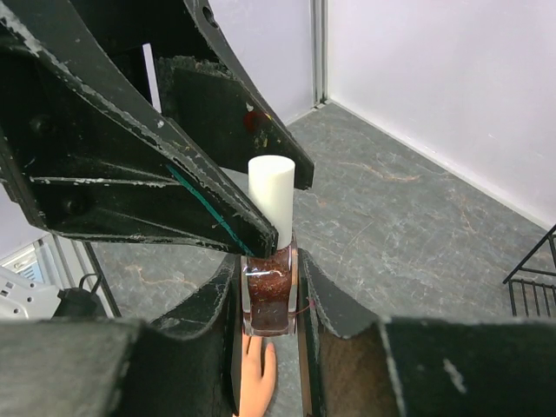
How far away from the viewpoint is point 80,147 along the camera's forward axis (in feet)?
0.366

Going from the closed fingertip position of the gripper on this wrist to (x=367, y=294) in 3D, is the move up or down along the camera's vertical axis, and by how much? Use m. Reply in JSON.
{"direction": "down", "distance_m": 0.125}

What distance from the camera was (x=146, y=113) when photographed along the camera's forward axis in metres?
0.095

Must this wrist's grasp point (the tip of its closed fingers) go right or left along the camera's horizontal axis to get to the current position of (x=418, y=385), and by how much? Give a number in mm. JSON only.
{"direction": "right", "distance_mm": 16}

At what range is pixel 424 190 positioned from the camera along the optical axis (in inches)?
27.81

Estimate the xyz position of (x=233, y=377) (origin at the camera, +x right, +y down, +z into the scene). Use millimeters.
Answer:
(-12, 48, 95)

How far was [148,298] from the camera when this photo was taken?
61.8 cm

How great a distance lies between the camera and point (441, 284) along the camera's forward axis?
1.878ft

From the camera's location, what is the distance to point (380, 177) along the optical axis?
743mm

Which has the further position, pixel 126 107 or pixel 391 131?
pixel 391 131

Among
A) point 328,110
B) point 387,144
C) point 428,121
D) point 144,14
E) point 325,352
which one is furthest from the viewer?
point 328,110

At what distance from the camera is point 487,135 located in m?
0.648

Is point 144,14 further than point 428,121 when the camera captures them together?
No

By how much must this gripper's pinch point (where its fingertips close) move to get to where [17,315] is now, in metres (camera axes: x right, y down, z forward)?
(-0.317, 0.111, 0.265)

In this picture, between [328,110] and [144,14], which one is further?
[328,110]

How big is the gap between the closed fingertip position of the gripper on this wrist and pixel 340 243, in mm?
515

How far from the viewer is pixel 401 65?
0.725 metres

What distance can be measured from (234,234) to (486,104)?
0.679 meters

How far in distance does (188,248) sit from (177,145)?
609 millimetres

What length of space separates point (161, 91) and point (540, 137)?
25.92 inches

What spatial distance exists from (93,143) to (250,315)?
78mm

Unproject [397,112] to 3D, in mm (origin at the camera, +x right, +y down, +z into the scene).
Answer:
(287, -229, 802)

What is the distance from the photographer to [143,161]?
4.21 inches

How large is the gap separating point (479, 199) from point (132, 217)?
0.720 m

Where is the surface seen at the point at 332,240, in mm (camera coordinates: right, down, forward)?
(107, 60, 654)

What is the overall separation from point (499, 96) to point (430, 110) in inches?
5.81

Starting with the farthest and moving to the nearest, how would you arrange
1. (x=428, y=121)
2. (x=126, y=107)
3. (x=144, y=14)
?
(x=428, y=121)
(x=144, y=14)
(x=126, y=107)
